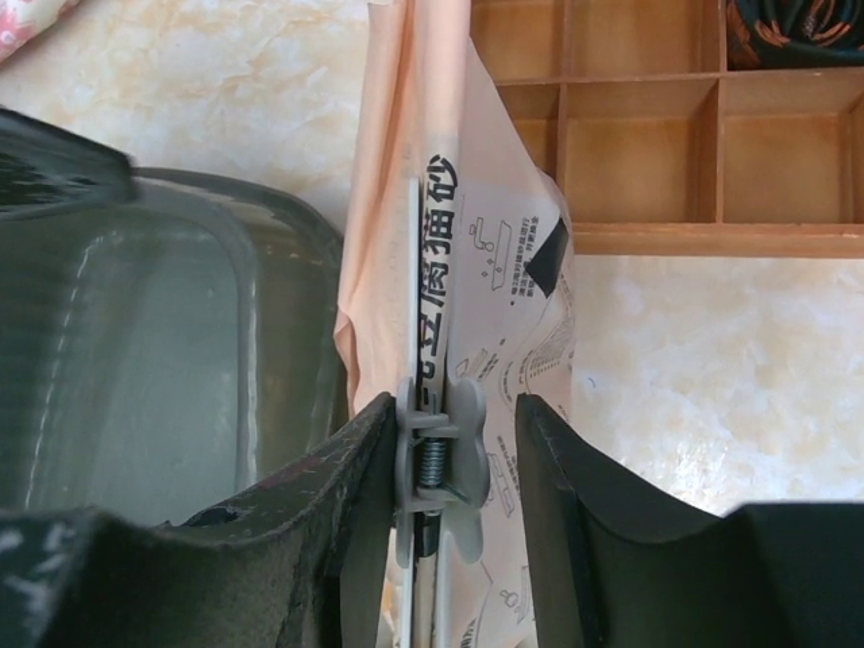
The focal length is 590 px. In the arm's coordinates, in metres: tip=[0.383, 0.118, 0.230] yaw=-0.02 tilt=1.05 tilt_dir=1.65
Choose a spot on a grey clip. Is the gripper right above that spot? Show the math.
Grey clip: at (456, 498)
Going straight down, the gripper lands at: (460, 408)
Gap right in the picture ~ -0.001 m
Gap up in the picture ~ -0.022 m
Picture right, in the arm's axes = (cos(yaw), sin(yaw)) = (cos(-0.02), sin(-0.02)) = (1.000, -0.020)
Picture up, in the arm's axes = (-sin(yaw), cos(yaw)) = (0.020, 1.000)
Move = gap right * picture right + gap up * picture up = -0.001 * (1.000, -0.020) + (-0.022) * (0.020, 1.000) = (-0.001, -0.022) m
New position = tip + move = (0.383, 0.118) + (-0.001, -0.022) = (0.382, 0.096) m
Distance to move = sqrt((-0.001)**2 + (-0.022)**2) = 0.022 m
Lined up (within 0.02 m)? 0.022 >= 0.02, so no
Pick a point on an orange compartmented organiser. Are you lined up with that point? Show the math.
Orange compartmented organiser: at (708, 161)
Going straight down, the gripper lands at: (460, 408)
Gap right in the picture ~ 0.108 m
Gap up in the picture ~ 0.145 m
Picture right, in the arm's axes = (cos(yaw), sin(yaw)) = (cos(-0.02), sin(-0.02)) = (1.000, -0.020)
Picture up, in the arm's axes = (-sin(yaw), cos(yaw)) = (0.020, 1.000)
Move = gap right * picture right + gap up * picture up = 0.108 * (1.000, -0.020) + 0.145 * (0.020, 1.000) = (0.111, 0.143) m
New position = tip + move = (0.383, 0.118) + (0.111, 0.143) = (0.494, 0.261) m
Distance to move = sqrt(0.111**2 + 0.143**2) = 0.181 m
Lined up (within 0.02 m)? 0.181 >= 0.02, so no
